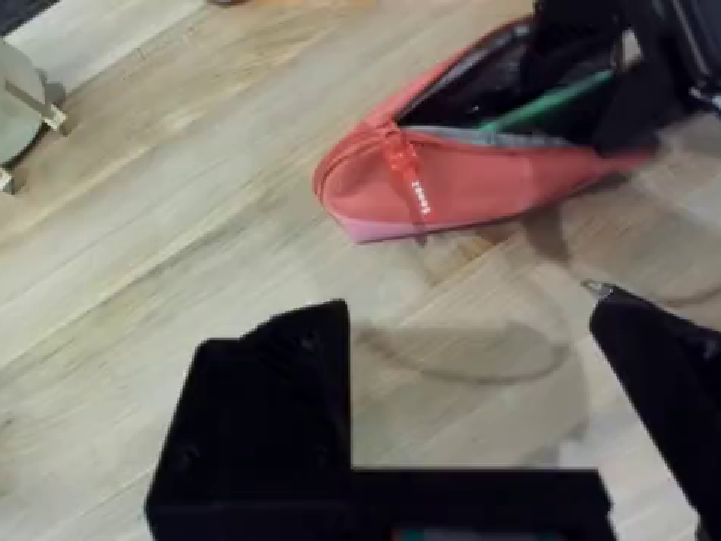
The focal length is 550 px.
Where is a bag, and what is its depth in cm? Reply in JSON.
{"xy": [422, 173], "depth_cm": 36.3}
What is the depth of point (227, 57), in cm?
47.2
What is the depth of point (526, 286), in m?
0.41
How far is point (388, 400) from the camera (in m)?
0.41
